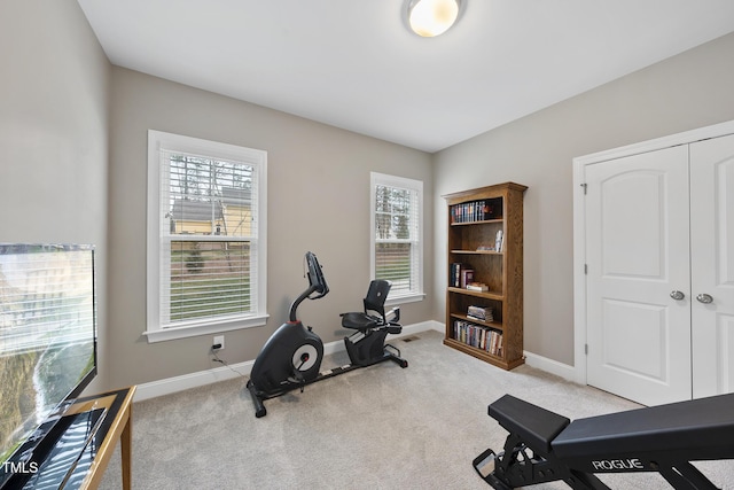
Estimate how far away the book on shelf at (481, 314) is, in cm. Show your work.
Edge pixels: (467, 312), (493, 315)
Real size ≈ 31.4 cm
Size in the image = √((493 − 467)² + (315 − 312)²) = 26 px
Focal length ≈ 260 px
Depth = focal length × real size / size in the image = 260 × 31.4 / 26 = 314.0 cm
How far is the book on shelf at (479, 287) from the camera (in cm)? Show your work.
Edge pixels: (466, 286), (489, 288)
Real size ≈ 27.5 cm
Size in the image = √((489 − 466)² + (288 − 286)²) = 23 px
Depth = focal length × real size / size in the image = 260 × 27.5 / 23 = 310.9 cm
